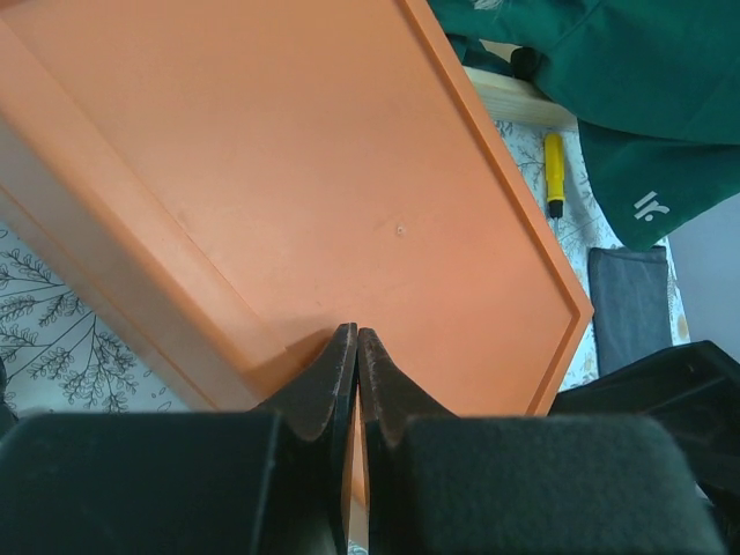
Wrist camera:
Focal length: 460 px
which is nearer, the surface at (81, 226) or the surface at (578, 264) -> The surface at (81, 226)
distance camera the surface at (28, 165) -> ~11.3 centimeters
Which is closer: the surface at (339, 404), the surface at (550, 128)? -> The surface at (339, 404)
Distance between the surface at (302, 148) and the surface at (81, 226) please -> ~6.9 centimeters
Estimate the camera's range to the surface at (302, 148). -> ~15.0 centimeters
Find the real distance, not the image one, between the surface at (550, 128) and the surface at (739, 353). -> ~52.2 centimeters
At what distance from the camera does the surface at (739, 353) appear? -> ~71.8 centimeters
